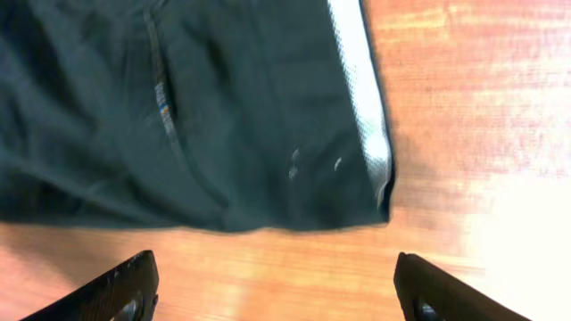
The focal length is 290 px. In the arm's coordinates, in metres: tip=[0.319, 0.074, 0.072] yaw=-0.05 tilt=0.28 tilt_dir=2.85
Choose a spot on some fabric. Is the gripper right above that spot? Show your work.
Fabric: pixel (185, 120)
Where the gripper would land: (320, 173)
Offset right in the image ≈ -0.086 m
Offset up in the image ≈ 0.025 m
Image right, in the arm's axes = (cos(yaw), sin(yaw)) = (cos(-0.05), sin(-0.05)) = (0.999, -0.050)
Image up, in the arm's axes = (-sin(yaw), cos(yaw)) = (0.050, 0.999)
Move = offset right × image right + offset up × image up = -0.086 × (0.999, -0.050) + 0.025 × (0.050, 0.999) = (-0.085, 0.029) m
Goal = tip + move = (0.319, 0.074) + (-0.085, 0.029) = (0.234, 0.103) m
Distance to move = √((-0.085)² + 0.029²) = 0.090 m
Lined up (within 0.02 m)? 0.090 ≥ 0.02, so no
